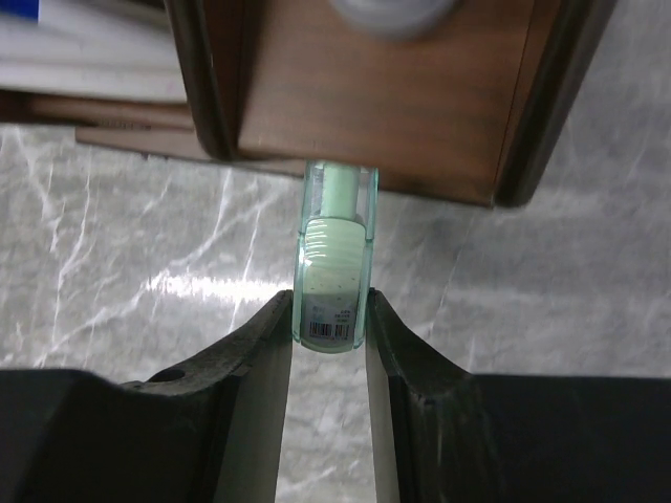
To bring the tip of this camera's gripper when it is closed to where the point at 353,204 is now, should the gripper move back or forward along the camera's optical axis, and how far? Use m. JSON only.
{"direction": "back", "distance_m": 0.022}

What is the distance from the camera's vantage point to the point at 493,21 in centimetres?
9.0

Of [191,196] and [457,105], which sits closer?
[457,105]

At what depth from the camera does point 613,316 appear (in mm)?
186

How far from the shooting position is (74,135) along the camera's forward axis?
215 millimetres

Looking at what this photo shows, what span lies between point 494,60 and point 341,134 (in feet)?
0.13

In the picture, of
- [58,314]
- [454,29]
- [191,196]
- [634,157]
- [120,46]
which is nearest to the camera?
[454,29]

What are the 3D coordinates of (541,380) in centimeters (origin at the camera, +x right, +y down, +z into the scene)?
(1.6, 1.1, 3.4)

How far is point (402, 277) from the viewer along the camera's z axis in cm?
20.0

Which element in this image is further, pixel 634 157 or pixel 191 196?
pixel 191 196

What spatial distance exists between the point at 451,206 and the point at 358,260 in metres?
0.07

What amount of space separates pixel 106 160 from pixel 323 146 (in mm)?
164

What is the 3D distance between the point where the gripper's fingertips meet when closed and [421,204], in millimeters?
70

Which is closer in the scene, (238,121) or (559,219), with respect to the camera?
(238,121)

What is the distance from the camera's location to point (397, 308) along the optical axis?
20.4 centimetres

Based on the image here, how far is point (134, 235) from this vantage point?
0.22 m

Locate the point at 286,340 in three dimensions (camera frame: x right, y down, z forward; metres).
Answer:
(-0.013, 0.021, 0.096)

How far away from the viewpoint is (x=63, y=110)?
0.15 m

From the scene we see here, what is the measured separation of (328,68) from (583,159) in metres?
0.13

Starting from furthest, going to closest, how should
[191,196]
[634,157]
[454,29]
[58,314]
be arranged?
[58,314], [191,196], [634,157], [454,29]

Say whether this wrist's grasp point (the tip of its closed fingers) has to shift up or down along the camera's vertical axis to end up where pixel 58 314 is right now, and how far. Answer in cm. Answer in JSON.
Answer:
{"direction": "down", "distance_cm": 2.1}

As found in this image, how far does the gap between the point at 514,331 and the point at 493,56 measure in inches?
5.58

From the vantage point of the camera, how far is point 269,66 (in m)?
0.10

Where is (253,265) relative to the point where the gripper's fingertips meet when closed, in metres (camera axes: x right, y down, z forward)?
(-0.041, -0.010, 0.064)

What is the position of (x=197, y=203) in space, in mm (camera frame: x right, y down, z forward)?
(-75, -23, 211)

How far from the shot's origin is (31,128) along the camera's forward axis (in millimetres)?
219

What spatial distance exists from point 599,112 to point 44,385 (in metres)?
0.20
